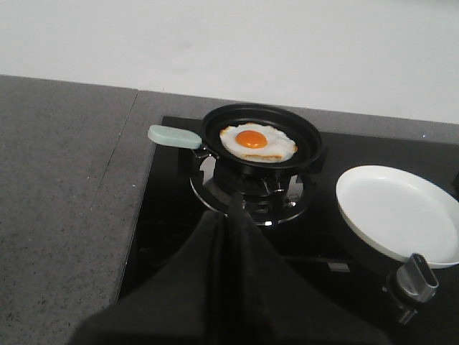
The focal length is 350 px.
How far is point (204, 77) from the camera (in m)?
0.694
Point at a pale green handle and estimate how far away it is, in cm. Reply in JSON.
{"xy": [165, 136], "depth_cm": 38.0}
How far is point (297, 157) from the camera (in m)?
0.463
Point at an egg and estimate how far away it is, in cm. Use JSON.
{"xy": [252, 141], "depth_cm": 46.4}
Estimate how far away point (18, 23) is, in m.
0.625
